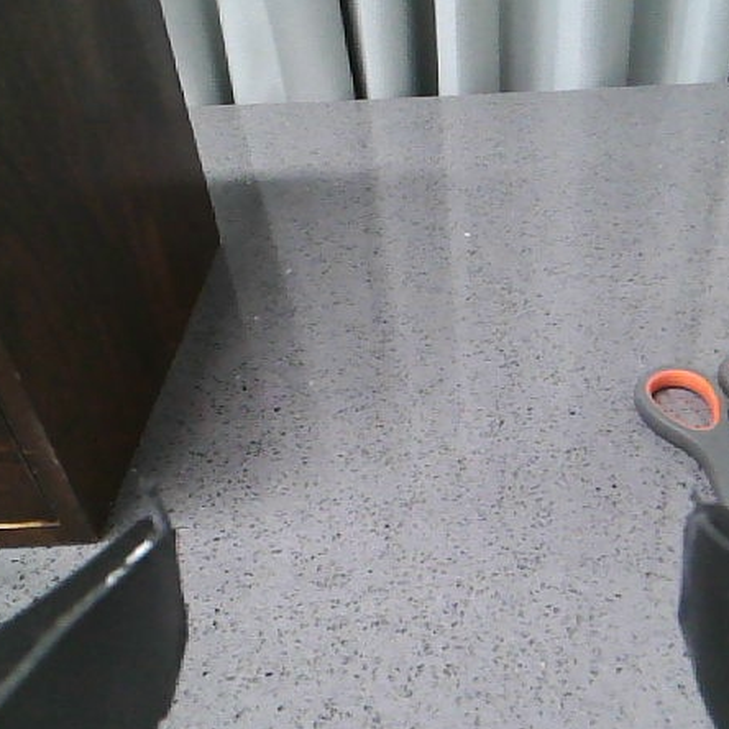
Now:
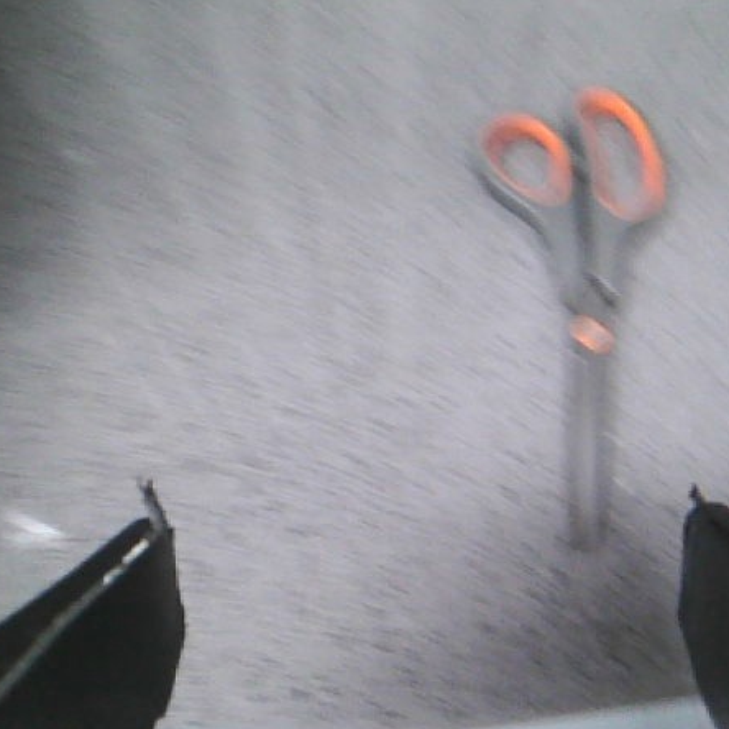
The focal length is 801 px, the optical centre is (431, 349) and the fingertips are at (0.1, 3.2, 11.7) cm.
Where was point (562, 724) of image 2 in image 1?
out of view
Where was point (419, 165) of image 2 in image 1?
[585, 402]
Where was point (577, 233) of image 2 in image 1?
out of view
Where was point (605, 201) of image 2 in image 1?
out of view
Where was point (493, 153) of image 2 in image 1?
[651, 396]
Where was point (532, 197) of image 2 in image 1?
[687, 425]
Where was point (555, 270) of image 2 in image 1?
[710, 486]
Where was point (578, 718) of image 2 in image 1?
out of view
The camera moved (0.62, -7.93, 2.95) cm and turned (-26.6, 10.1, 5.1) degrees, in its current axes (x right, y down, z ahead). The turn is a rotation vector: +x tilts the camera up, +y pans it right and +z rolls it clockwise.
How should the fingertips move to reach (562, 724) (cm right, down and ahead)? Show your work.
In image 1: out of view, so can't triangulate
Estimated depth ≈ 25.1 cm
Right of the camera ≈ 4.1 cm
Down from the camera ≈ 11.6 cm
From the fingertips = (right, down, depth) - fingertips = (4.1, 11.6, 25.1) - (0.1, 3.2, 11.7) = (4.0, 8.4, 13.4) cm
Between the fingers? no
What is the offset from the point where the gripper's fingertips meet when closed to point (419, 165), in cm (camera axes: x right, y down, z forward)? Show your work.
In image 1: (585, 402)
Lens distortion: small
With the camera's turn undone = (585, 402) rotated by (26.6, -10.1, -5.1) degrees = (433, 5)
Parallax in y = 5 - 165 = -160 px
Pixels from centre = 5 - 349 = -344 px
Depth = (focal length · move down - pixels from centre · move ahead) / parallax = (801 · (-7.93) - (-344) · 2.95) / (-160) = (-6351.93 - (-1014.8)) / (-160) = -5337.13 / (-160) = 33.4 cm
Right of the camera = (x - centre x) · depth / focal length = (419 - 431) · 33.4 / 801 = -0.5 cm
Down from the camera = (y - centre y) · depth / focal length = (165 - 349) · 33.4 / 801 = -7.7 cm
From the fingertips = (right, down, depth) - fingertips = (-0.5, -7.7, 33.4) - (0.1, 3.2, 11.7) = (-0.6, -10.9, 21.7) cm
Between the fingers? no
